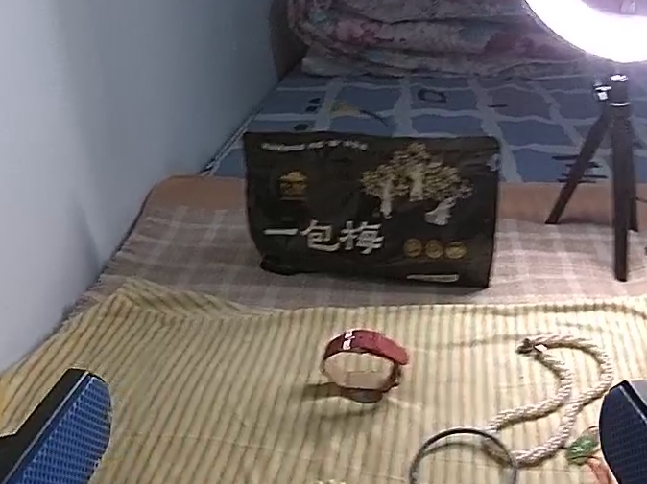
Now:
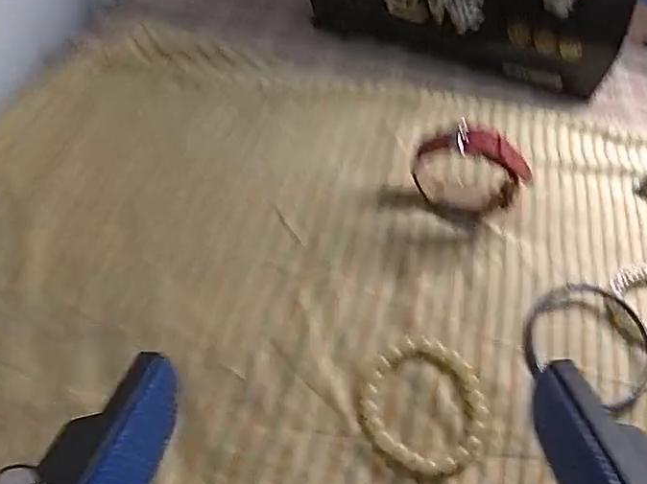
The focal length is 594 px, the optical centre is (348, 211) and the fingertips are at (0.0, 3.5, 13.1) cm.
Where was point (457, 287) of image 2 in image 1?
[359, 444]
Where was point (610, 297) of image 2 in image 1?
[484, 435]
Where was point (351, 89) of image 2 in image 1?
[286, 314]
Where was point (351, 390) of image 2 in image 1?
out of view
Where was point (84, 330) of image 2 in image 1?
out of view
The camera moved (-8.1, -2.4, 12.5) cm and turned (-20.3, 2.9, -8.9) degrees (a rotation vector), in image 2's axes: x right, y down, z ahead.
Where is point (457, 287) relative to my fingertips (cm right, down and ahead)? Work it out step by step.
In image 1: (359, 444)
Lens distortion: small
Without the rotation = (359, 444) rotated by (20.3, -2.9, 8.9) degrees = (311, 220)
Shift in x = 311 - 457 = -146 px
Pixels from centre = 311 - 348 = -37 px
Depth = (focal length · move right - pixels from centre · move ahead) / shift = (594 · (-8.1) - (-37) · 12.5) / (-146) = (-4811.4 - (-462.5)) / (-146) = -4348.9 / (-146) = 29.8 cm
Right of the camera ≈ 5.6 cm
Down from the camera ≈ 3.9 cm
From the fingertips = (right, down, depth) - fingertips = (5.6, 3.9, 29.8) - (0.0, 3.5, 13.1) = (5.6, 0.4, 16.7) cm
Would closing now pinch that exact spot? no
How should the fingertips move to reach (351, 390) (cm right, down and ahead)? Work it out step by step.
In image 1: out of view, so can't triangulate
Estimated depth ≈ 24.8 cm
Right of the camera ≈ 0.1 cm
Down from the camera ≈ 7.8 cm
From the fingertips = (right, down, depth) - fingertips = (0.1, 7.8, 24.8) - (0.0, 3.5, 13.1) = (0.1, 4.3, 11.7) cm
Would closing now pinch that exact spot? no
